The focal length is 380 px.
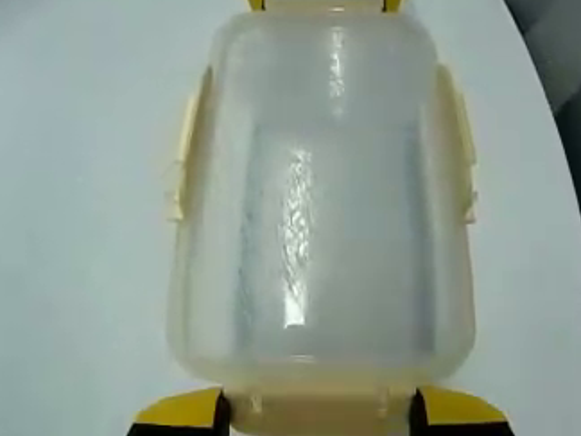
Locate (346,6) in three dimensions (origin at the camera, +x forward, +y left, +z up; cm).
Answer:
(17.7, -2.7, 11.2)

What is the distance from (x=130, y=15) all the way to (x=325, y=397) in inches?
16.40

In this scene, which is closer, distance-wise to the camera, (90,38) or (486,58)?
(486,58)

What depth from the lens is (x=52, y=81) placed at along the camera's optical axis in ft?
1.09

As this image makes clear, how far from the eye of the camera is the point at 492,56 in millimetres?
266

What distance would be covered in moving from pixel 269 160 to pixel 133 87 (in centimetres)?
18.7

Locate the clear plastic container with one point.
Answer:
(320, 210)

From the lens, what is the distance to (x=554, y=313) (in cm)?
18.8

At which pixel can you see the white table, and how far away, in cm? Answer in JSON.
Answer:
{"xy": [24, 226], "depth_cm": 26.9}

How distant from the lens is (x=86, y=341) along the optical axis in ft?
0.74

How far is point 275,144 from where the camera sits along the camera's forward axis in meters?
0.20

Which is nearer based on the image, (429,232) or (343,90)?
(429,232)

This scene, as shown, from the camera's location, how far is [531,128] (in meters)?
0.24

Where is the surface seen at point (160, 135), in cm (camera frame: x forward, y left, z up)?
(27.7, 10.1, 6.2)

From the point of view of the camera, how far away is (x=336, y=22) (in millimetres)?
186

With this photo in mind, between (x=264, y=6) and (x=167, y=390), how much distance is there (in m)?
0.23

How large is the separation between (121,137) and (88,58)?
0.14 metres

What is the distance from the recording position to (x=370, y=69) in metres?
0.20

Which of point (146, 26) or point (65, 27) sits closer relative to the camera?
point (146, 26)
